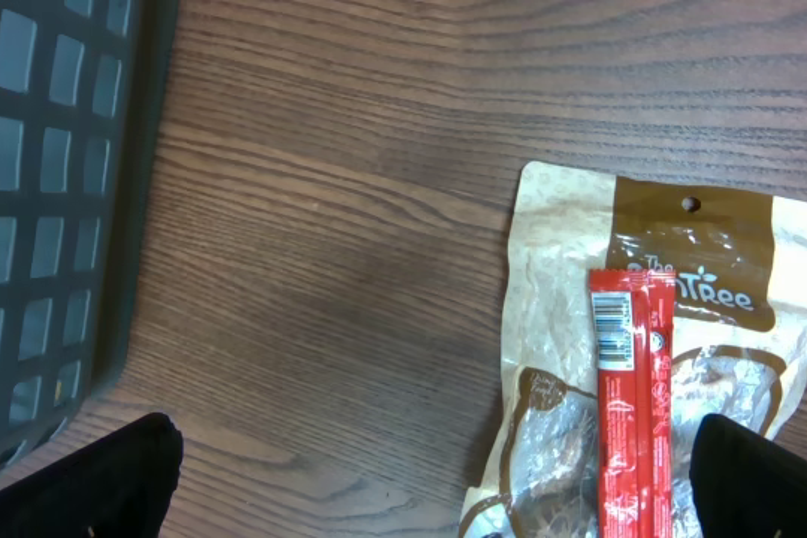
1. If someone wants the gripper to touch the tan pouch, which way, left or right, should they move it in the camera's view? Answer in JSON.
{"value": "right"}
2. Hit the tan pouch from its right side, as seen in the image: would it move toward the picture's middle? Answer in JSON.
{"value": "yes"}
